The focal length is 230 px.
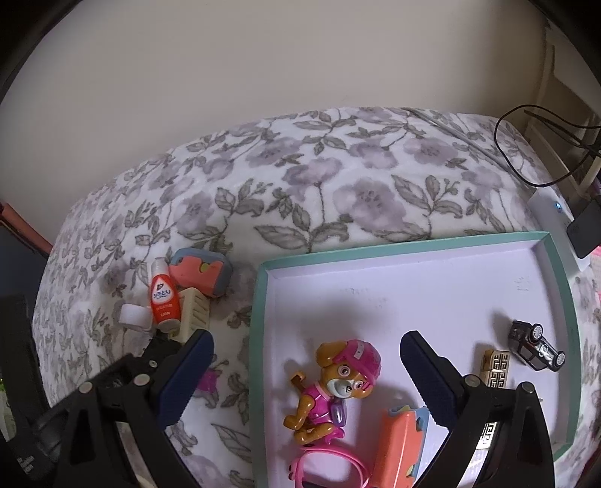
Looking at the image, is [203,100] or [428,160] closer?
[428,160]

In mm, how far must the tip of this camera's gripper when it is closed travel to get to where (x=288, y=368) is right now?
60

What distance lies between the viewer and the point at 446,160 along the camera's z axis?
0.746 feet

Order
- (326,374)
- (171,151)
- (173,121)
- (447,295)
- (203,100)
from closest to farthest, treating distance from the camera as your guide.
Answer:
1. (326,374)
2. (447,295)
3. (203,100)
4. (173,121)
5. (171,151)

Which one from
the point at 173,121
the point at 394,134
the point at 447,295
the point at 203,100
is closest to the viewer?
the point at 447,295

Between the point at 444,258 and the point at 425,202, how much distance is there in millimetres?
66

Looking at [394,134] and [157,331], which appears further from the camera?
[394,134]

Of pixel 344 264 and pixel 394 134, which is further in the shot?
pixel 394 134

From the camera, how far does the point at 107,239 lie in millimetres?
306

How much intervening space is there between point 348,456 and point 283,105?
455 millimetres

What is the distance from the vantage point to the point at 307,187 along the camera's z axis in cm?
24.4

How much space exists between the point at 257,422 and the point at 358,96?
0.44 metres

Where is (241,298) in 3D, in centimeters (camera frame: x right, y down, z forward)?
(-5.7, 3.1, 20.3)

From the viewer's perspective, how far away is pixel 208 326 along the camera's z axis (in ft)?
0.64

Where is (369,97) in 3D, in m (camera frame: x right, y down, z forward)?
(0.107, -0.276, 0.298)

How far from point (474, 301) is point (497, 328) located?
3.5 cm

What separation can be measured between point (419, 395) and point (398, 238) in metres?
0.13

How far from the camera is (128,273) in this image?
0.820ft

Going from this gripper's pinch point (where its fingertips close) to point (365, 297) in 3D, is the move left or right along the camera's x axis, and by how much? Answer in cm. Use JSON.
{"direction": "right", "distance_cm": 4.7}

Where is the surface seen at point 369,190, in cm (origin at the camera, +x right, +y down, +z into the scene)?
(6.7, -7.7, 22.5)

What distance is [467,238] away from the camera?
155 millimetres

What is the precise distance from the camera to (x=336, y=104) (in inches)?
12.38

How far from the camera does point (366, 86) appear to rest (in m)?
0.28

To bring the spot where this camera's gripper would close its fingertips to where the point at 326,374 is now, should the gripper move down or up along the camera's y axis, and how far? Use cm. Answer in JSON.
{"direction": "down", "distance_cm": 3.2}

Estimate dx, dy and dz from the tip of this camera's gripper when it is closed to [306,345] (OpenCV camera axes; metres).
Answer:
(0.000, 0.026, 0.043)

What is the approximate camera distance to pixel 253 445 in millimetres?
128

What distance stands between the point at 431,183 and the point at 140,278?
0.36m
